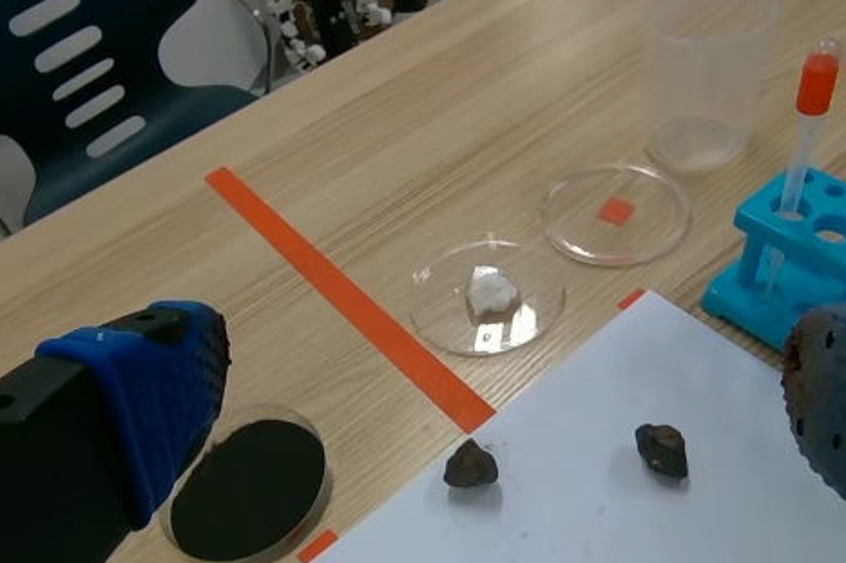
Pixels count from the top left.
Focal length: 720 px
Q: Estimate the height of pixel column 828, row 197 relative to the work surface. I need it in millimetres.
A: Its height is 73mm.
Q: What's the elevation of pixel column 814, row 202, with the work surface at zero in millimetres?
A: It's 73mm up.
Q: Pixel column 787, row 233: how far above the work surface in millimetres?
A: Its height is 73mm.
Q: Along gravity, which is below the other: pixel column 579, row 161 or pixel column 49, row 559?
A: Pixel column 579, row 161 is lower.
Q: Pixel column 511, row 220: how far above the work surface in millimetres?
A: It's 0mm up.
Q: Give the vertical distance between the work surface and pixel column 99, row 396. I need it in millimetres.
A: It's 245mm up.
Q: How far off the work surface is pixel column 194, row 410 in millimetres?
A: It's 227mm up.
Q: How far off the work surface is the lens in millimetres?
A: The camera is at 308mm.
